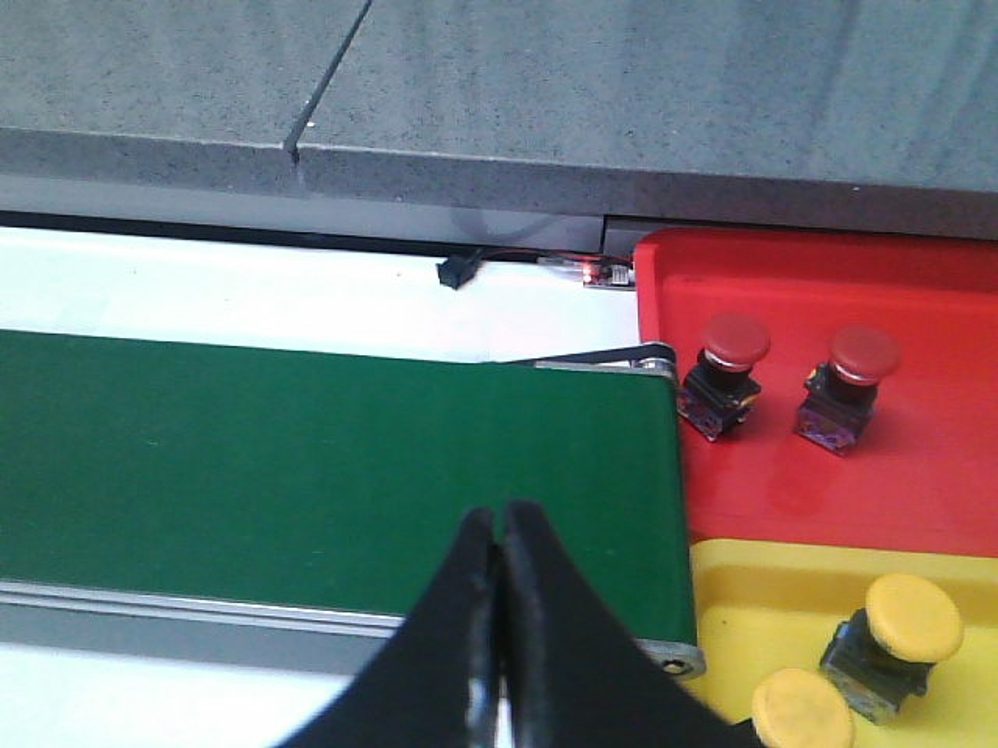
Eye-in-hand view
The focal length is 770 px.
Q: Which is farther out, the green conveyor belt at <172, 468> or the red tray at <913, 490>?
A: the red tray
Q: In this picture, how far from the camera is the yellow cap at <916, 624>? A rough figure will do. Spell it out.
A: thirty-two centimetres
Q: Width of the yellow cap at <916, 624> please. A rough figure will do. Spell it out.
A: four centimetres
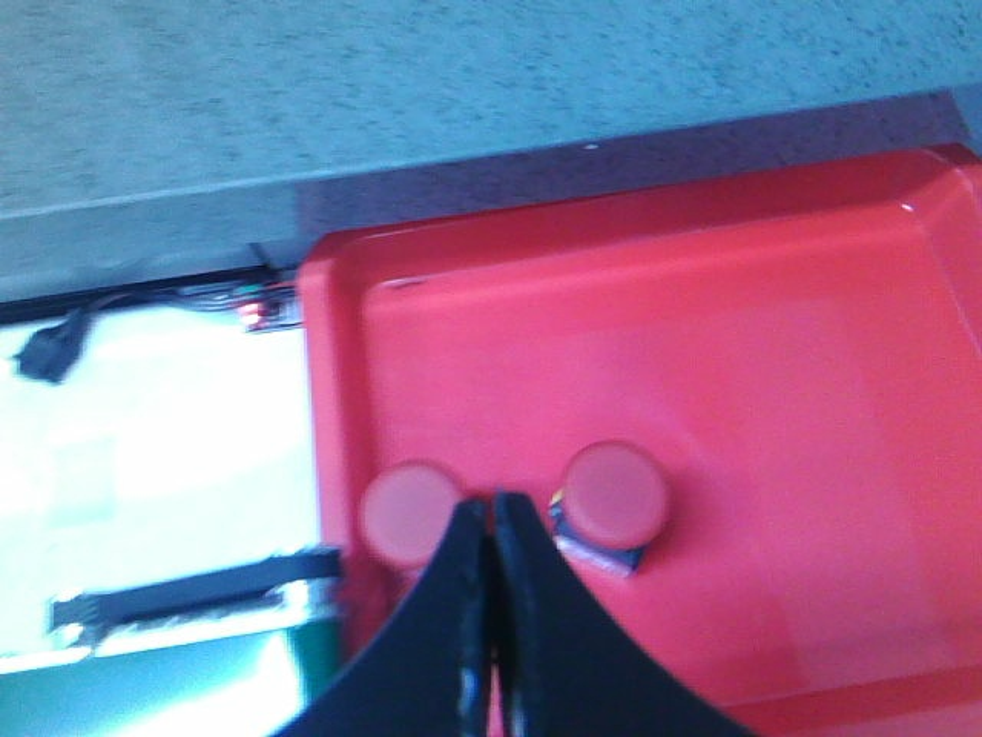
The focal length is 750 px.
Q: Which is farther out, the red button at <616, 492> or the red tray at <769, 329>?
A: the red tray
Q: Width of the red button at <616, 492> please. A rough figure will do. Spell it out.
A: three centimetres
